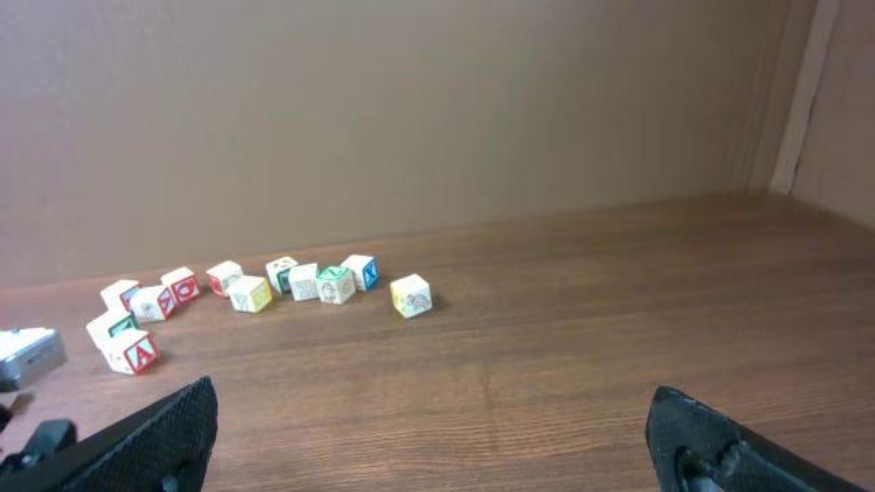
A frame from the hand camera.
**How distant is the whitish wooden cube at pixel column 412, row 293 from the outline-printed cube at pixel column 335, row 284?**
Approx. 0.093 meters

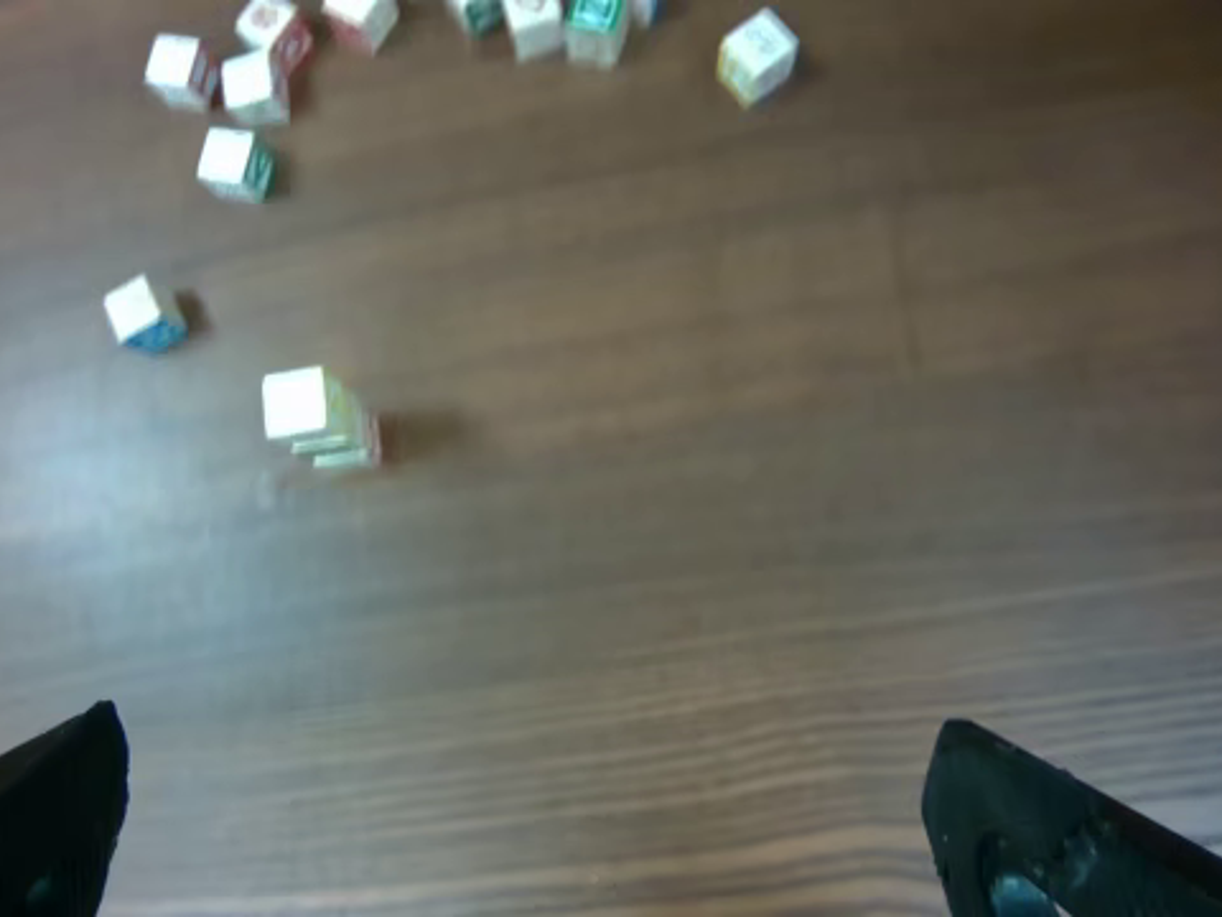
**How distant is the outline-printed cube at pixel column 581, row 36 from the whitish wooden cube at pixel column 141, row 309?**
Approx. 0.305 meters

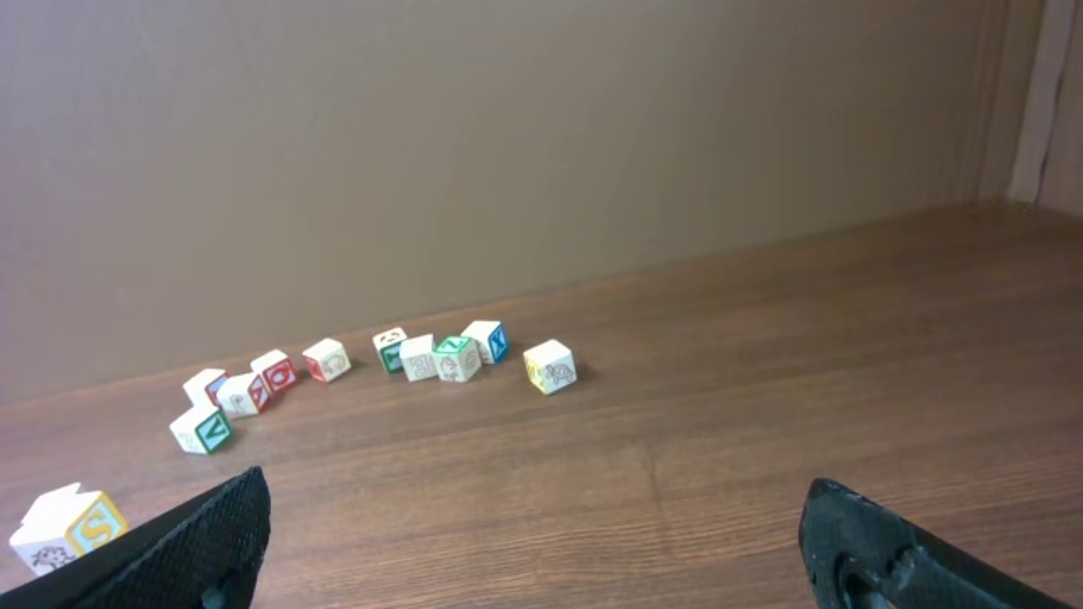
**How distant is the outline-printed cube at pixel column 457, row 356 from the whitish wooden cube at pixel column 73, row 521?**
Approx. 0.274 meters

